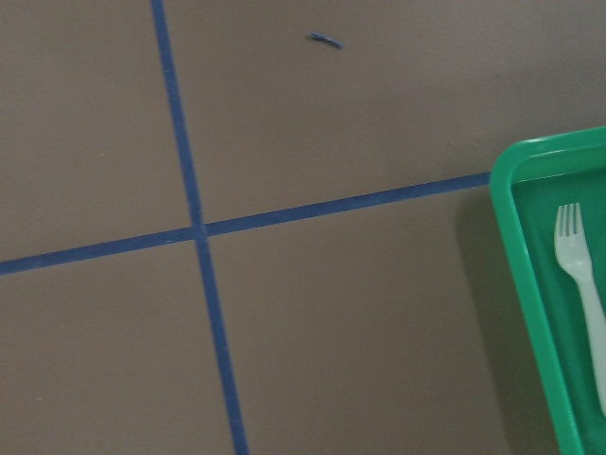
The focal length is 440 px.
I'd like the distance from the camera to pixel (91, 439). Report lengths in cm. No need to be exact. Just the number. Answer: 32
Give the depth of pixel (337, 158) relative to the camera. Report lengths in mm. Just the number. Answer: 354
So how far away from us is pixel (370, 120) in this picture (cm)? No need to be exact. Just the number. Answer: 36
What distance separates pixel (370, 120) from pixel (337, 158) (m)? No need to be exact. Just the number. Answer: 0.04
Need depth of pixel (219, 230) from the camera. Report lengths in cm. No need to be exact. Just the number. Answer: 35
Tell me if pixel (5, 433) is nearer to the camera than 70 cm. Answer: Yes
